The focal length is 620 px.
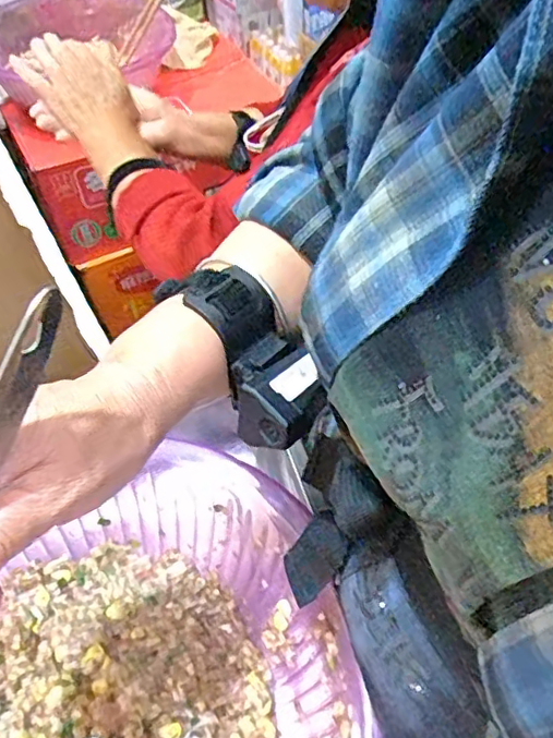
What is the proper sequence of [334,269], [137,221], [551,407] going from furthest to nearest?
[137,221], [334,269], [551,407]

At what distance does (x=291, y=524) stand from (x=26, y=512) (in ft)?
0.586

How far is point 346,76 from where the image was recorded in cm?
31.2

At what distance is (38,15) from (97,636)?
1087 mm

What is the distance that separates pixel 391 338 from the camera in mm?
204

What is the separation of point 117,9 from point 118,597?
43.07 inches

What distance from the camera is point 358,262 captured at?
0.696 ft

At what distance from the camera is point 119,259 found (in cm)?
112.4

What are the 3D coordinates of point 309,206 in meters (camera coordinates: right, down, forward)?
(0.018, -0.087, 0.330)

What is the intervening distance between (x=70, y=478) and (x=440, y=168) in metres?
0.170

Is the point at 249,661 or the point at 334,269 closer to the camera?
the point at 334,269

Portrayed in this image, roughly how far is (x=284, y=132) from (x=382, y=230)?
456mm

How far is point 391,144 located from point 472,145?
4.5cm

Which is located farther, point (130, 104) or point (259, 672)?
point (130, 104)

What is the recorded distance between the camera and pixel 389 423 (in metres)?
0.204

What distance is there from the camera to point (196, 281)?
30.7 centimetres

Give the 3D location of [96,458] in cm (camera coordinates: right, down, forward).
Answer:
(-6.9, 3.5, 24.3)

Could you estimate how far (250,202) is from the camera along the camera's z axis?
0.348 m

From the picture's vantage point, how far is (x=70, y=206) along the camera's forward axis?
1.024 m

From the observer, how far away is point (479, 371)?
17.9cm

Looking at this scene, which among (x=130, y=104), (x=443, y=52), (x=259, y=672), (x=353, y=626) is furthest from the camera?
(x=130, y=104)

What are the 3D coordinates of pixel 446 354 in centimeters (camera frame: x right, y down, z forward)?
(5.3, -0.4, 18.9)

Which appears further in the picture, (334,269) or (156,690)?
(156,690)
